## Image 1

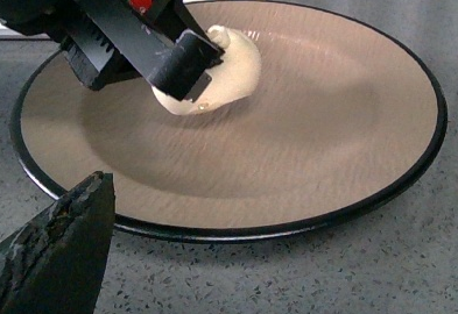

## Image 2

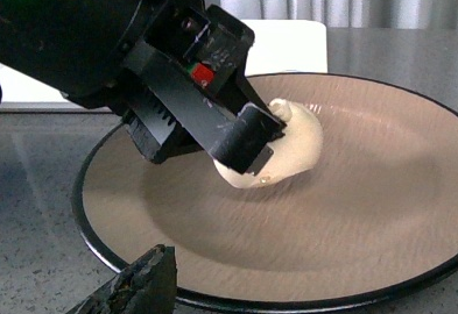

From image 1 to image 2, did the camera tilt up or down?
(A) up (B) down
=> (A) up
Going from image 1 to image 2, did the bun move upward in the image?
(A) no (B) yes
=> (A) no
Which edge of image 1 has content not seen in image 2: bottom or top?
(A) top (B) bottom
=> (B) bottom
